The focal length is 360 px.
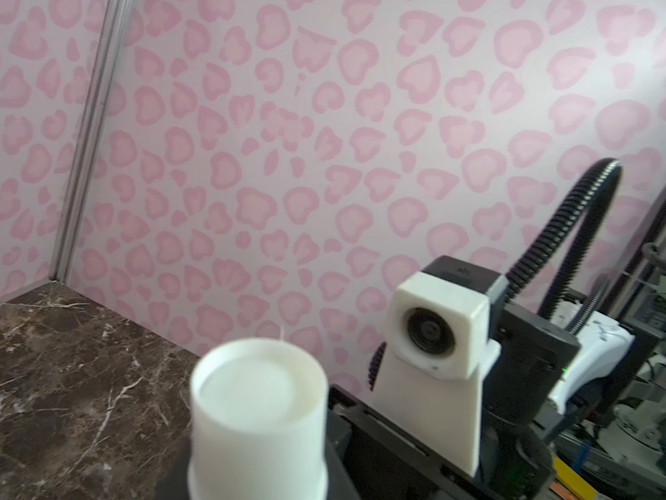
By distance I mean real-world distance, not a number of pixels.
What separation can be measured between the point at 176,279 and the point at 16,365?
329mm

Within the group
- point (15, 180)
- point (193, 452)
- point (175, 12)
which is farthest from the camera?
point (175, 12)

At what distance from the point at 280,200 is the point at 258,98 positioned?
19.1 cm

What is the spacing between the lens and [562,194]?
0.719 metres

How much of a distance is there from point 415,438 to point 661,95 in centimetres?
74.9

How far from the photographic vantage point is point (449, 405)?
17.4 centimetres

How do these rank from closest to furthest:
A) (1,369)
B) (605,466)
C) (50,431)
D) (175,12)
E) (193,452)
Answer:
1. (193,452)
2. (50,431)
3. (1,369)
4. (175,12)
5. (605,466)

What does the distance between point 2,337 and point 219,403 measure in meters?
0.688

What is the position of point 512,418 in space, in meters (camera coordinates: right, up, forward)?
(0.096, -0.088, 0.231)

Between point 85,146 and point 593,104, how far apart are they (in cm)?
92.6

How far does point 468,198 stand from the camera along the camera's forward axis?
722 mm

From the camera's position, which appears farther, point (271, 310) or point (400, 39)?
point (271, 310)

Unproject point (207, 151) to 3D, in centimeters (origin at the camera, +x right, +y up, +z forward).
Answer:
(-25.9, 18.9, 68.7)

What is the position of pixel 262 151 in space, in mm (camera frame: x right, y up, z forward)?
(-145, 183, 692)

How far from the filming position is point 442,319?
0.507 feet

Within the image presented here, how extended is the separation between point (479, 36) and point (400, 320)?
25.78 inches

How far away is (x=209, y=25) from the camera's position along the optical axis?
63.6 centimetres

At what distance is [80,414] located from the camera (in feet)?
1.510

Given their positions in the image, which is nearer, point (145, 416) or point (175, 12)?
point (145, 416)

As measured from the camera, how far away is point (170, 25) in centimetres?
63.1

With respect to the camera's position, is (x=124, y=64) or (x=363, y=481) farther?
(x=124, y=64)

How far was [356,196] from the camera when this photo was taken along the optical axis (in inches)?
28.21

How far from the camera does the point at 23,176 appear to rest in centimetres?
53.5
